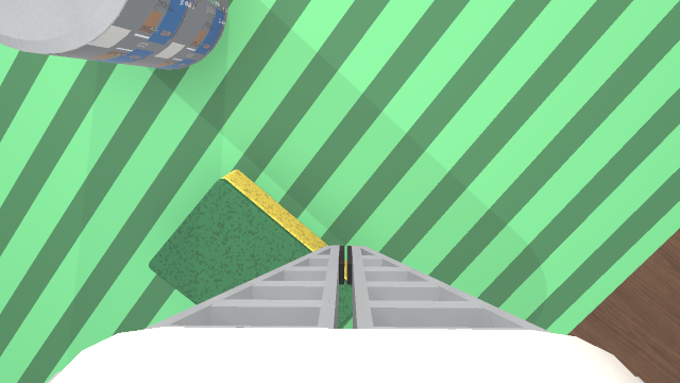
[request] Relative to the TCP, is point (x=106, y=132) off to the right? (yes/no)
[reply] No
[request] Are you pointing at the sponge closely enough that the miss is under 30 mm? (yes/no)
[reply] No
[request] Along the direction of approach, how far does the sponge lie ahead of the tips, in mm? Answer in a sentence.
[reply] That'd be 86 mm.
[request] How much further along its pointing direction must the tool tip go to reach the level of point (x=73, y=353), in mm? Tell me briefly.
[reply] Around 122 mm to go.
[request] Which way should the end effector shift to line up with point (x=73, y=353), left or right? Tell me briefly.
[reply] Left, judging by the image.
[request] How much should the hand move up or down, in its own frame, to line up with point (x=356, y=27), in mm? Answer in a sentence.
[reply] Move 92 mm up.
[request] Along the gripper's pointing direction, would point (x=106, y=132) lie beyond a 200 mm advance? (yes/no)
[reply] No
